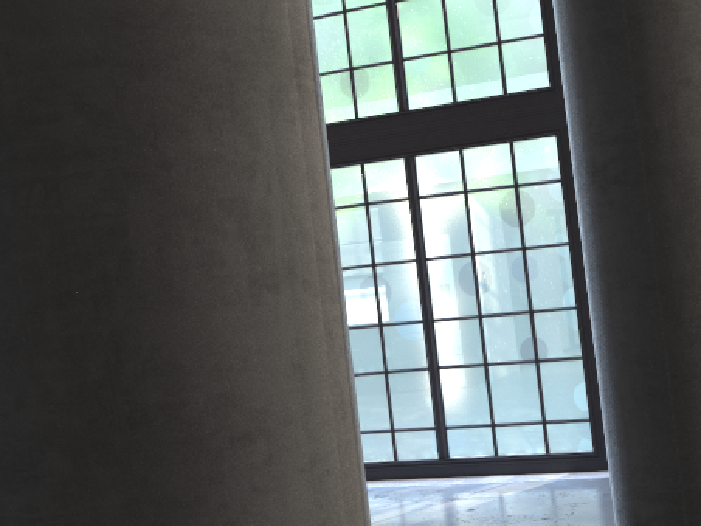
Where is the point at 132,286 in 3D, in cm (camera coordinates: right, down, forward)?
(-18, 2, 116)

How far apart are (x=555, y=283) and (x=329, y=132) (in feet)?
6.26

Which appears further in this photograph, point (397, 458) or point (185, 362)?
point (397, 458)

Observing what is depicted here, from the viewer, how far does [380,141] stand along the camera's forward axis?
9477 millimetres

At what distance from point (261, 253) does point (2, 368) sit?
25 centimetres

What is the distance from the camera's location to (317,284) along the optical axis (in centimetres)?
130

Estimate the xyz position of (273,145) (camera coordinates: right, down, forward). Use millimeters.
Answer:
(-71, -108, 1260)

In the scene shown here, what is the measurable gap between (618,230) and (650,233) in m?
0.10

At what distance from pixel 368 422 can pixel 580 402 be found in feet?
5.01

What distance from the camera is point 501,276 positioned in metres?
9.23

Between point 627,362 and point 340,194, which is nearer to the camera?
point 627,362

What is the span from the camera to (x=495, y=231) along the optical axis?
364 inches

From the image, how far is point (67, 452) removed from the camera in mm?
1148

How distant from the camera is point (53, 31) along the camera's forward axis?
3.78ft

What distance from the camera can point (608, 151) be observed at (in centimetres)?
405

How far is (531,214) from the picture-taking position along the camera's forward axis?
360 inches

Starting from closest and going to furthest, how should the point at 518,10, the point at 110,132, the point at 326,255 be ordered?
the point at 110,132
the point at 326,255
the point at 518,10

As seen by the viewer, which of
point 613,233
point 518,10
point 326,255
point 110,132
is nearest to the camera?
point 110,132

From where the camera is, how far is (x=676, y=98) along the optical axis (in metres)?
3.97

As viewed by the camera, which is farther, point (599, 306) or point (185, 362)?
point (599, 306)

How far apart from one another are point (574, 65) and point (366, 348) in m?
5.67

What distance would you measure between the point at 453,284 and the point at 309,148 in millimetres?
8088

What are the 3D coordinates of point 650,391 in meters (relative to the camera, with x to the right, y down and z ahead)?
(0.87, 0.37, 4.02)
